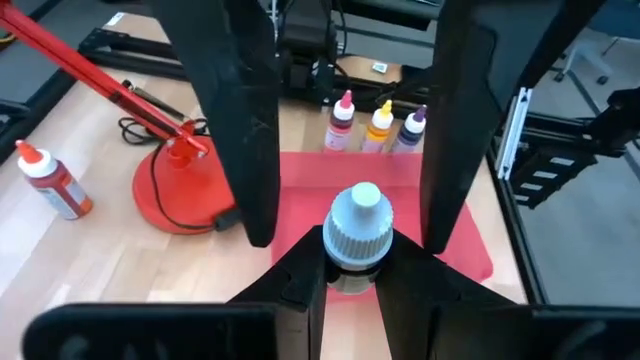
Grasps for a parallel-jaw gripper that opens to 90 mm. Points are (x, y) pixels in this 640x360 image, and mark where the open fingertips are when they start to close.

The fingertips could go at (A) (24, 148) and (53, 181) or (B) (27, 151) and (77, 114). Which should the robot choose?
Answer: A

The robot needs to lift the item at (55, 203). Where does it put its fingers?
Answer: [[12, 187], [67, 143]]

